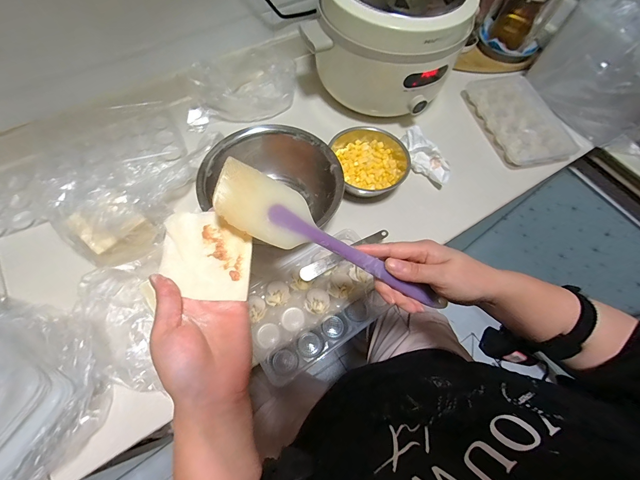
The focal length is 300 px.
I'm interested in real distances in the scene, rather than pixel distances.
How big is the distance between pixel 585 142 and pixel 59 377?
966 mm

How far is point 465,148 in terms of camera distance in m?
0.640

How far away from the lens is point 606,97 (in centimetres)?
57.0

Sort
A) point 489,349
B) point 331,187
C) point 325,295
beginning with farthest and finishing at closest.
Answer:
point 331,187, point 325,295, point 489,349

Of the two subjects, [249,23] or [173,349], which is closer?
[173,349]

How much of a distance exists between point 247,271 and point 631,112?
2.387 ft

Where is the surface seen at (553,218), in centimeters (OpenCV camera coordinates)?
(60.9, -5.5, 81.5)

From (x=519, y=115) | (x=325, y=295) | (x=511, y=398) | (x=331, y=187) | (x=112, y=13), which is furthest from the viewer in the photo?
(x=519, y=115)

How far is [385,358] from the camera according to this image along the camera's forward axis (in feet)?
1.930

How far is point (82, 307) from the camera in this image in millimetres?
390

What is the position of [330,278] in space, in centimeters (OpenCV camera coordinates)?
(1.4, 5.9, 45.5)

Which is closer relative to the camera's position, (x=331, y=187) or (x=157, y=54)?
(x=331, y=187)

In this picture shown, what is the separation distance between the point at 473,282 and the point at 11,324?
500 millimetres

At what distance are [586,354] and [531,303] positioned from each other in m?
0.094

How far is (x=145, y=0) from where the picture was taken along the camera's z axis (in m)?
0.542

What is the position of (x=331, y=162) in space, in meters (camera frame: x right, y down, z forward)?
(0.016, -0.121, 0.480)

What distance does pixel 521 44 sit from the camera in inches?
28.01

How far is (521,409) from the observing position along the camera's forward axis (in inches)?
9.45

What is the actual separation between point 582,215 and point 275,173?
29.28 inches

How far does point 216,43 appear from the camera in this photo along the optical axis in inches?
23.57

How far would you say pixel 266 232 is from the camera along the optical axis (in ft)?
0.838

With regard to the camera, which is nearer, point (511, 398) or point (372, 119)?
point (511, 398)

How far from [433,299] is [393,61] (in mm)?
396
